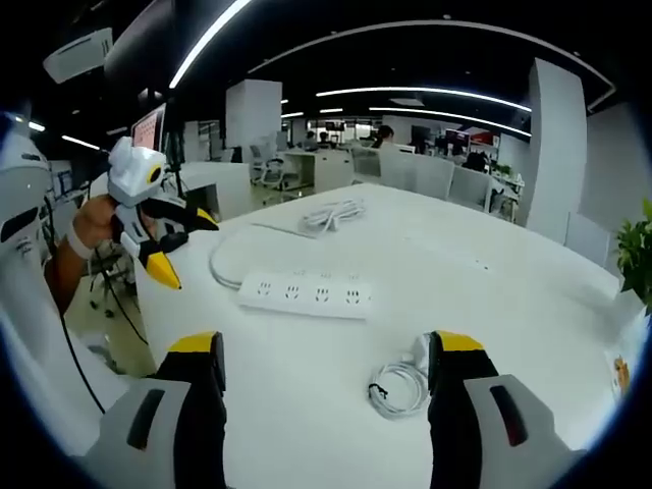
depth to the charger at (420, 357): 21 cm
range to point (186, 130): 382 cm
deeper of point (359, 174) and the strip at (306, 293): point (359, 174)
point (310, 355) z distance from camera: 24 cm
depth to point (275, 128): 413 cm
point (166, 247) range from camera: 45 cm
